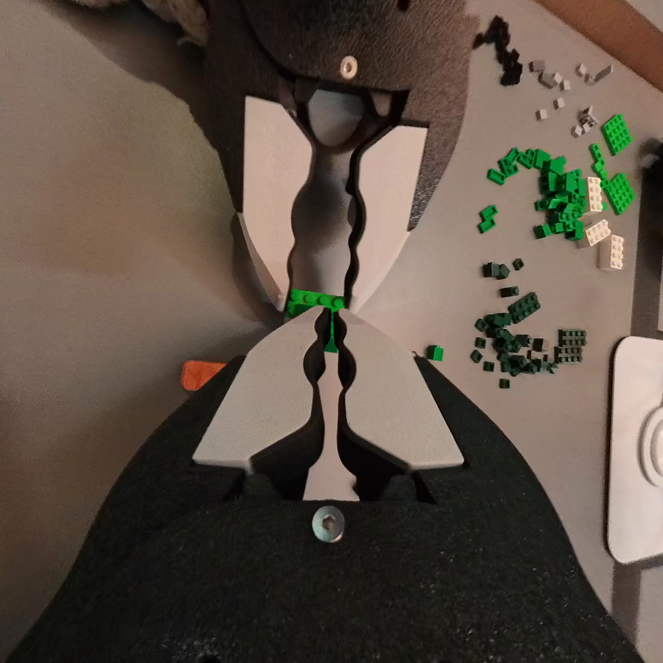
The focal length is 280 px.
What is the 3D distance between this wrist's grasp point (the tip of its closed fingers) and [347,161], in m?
0.121

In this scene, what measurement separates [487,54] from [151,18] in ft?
0.826

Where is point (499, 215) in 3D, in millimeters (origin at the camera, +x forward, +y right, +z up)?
(238, 144, 99)

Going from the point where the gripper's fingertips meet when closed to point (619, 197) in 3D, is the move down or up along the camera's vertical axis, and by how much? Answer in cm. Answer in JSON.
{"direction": "up", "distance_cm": 12.8}

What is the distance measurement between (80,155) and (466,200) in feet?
0.839

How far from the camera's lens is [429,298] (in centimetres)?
21.5

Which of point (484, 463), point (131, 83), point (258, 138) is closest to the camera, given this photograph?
point (484, 463)

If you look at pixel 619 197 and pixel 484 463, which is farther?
pixel 619 197

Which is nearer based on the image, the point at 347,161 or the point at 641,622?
the point at 347,161

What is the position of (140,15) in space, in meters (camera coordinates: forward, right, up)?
(0.154, -0.106, 0.176)

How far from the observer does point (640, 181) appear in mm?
303

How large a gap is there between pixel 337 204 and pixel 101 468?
0.209 m

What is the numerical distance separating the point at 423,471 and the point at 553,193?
0.308 metres

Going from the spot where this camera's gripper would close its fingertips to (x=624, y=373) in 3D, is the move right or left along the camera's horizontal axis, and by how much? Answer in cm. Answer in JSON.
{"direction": "right", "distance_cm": 29.9}

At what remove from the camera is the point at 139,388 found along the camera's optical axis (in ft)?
0.505

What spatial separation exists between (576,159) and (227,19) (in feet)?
1.087

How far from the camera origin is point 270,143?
0.356 ft

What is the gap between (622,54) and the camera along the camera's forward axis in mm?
285

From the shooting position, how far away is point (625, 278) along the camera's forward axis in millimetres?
292

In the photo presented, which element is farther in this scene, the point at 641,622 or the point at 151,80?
the point at 641,622

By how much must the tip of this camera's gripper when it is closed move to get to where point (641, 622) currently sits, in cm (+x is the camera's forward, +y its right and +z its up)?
(14.8, 32.4, -31.4)

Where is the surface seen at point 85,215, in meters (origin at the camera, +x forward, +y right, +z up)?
(0.147, -0.130, 0.061)

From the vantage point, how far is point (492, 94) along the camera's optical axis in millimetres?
236

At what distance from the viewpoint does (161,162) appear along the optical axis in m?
0.158

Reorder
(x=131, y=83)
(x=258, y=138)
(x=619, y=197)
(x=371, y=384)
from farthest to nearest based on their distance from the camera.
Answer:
(x=619, y=197) → (x=131, y=83) → (x=258, y=138) → (x=371, y=384)

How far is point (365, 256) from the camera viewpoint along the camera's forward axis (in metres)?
0.137
